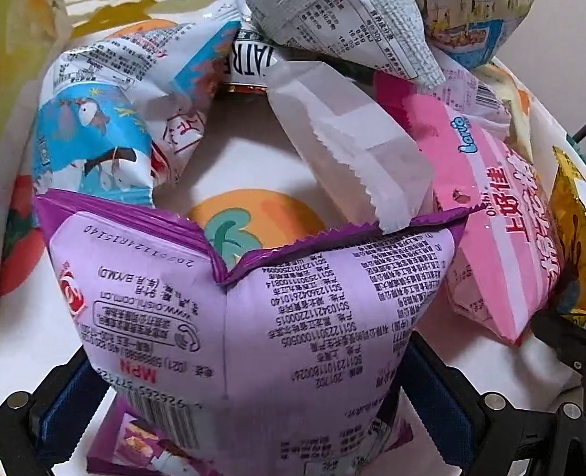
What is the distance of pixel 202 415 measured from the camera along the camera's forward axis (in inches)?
2.36

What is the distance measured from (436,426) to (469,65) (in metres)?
0.175

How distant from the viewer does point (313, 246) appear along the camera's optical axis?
0.225 ft

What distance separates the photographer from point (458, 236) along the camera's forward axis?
78 mm

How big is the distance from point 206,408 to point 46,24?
0.971ft

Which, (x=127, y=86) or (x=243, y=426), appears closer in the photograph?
(x=243, y=426)

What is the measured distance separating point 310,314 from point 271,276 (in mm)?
11

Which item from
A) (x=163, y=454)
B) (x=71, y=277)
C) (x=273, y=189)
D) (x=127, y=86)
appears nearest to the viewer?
(x=71, y=277)

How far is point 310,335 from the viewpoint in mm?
60

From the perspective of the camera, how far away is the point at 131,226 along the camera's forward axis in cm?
6.0

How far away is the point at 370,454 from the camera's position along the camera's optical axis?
0.084 m

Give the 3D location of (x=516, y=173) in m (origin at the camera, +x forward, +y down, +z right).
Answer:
(0.114, -0.028, 0.098)

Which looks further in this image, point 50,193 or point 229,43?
point 229,43

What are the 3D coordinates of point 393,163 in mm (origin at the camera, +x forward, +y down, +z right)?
(83, -20, 27)

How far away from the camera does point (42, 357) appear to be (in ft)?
0.339

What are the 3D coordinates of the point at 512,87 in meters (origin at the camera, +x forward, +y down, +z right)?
(0.165, -0.101, 0.152)

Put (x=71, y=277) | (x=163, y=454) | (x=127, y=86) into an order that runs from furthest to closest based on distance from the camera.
(x=127, y=86)
(x=163, y=454)
(x=71, y=277)

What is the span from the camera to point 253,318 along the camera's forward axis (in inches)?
2.32

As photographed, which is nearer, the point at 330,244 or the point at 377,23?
the point at 330,244

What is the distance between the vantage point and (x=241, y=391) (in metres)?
0.058

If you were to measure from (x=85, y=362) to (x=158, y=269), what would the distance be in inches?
1.88

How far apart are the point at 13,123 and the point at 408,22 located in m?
0.223

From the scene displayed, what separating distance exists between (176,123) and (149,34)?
1.82 inches
